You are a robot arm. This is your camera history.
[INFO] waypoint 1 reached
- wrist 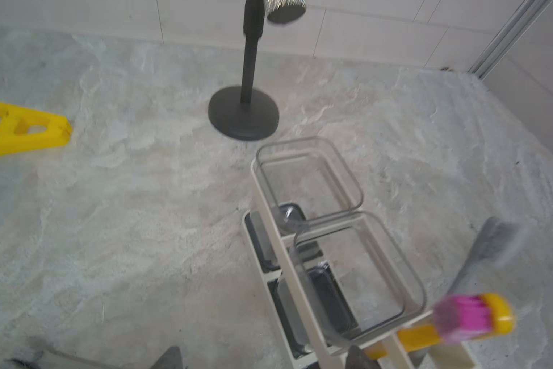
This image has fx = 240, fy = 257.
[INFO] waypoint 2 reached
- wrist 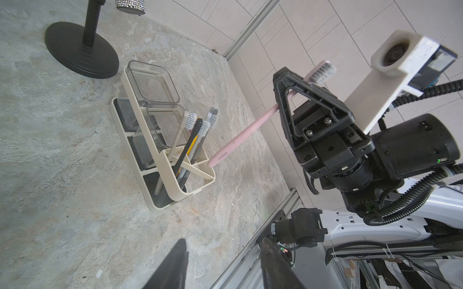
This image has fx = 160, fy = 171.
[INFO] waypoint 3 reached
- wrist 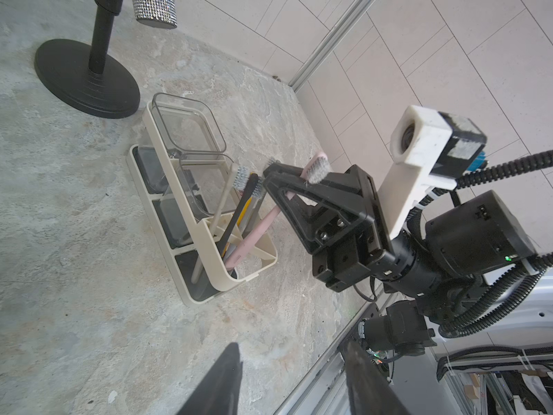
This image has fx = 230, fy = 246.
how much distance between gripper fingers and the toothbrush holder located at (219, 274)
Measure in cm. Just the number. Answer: 16.6
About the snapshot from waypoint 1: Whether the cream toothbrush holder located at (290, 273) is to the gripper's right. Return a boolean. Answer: true
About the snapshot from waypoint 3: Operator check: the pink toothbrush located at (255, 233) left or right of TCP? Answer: left
